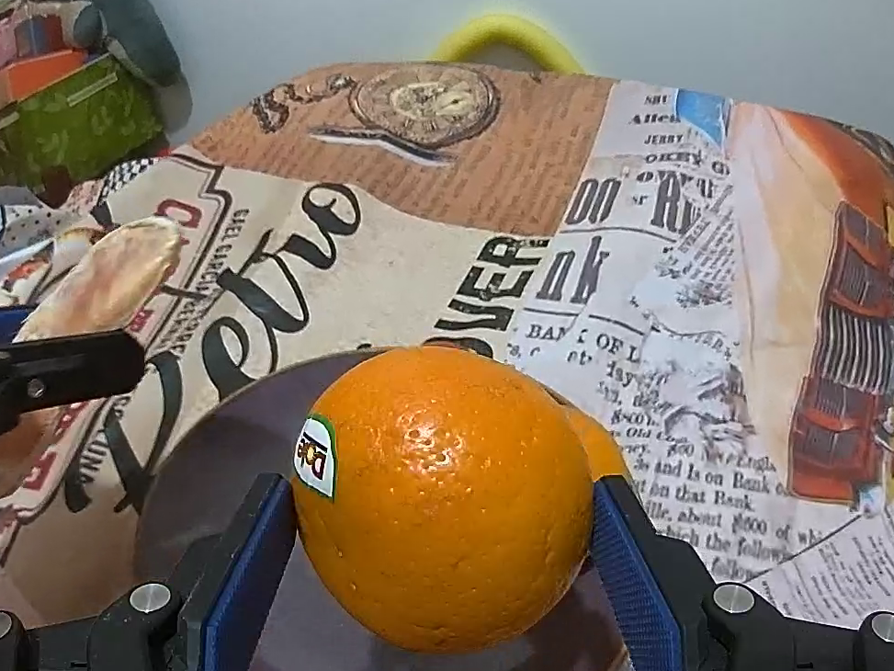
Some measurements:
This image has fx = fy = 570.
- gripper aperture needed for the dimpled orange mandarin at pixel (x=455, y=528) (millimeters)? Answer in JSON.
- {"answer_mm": 56}
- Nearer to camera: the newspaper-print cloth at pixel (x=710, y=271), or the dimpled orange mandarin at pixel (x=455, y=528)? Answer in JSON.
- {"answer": "dimpled orange mandarin"}
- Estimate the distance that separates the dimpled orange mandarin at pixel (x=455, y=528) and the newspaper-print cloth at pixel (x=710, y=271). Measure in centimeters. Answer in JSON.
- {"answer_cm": 27.2}
